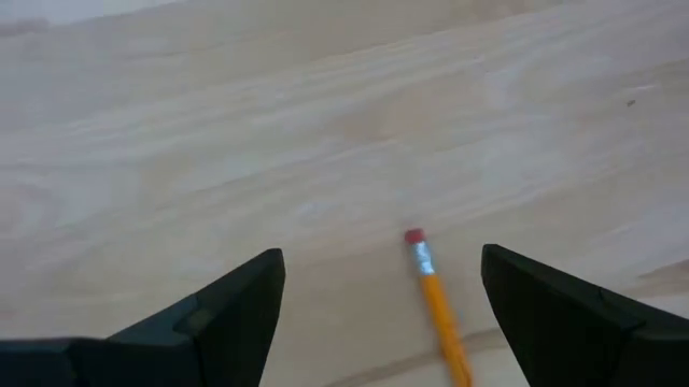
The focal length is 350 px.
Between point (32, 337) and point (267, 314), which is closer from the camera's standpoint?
point (267, 314)

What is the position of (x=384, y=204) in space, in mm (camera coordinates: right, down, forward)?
(17, 3, 157)

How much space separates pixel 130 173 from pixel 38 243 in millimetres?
46

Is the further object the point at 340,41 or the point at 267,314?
the point at 340,41

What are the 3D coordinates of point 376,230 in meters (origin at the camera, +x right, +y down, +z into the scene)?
(0.013, 0.015, 0.155)

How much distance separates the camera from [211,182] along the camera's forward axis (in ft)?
0.504

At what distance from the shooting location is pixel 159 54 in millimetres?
161

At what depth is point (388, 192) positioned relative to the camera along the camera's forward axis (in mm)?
158

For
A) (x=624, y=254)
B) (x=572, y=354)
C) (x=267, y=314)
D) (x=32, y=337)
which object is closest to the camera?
(x=572, y=354)

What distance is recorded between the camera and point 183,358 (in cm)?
5.4

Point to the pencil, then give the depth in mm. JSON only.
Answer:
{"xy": [437, 303], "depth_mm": 149}

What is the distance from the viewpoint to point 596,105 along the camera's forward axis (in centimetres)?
17.2

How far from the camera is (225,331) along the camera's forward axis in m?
0.068

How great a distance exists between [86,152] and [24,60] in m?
0.053

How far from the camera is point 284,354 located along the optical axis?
144 mm

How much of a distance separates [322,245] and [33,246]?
121 mm

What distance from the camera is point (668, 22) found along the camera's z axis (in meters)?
0.183
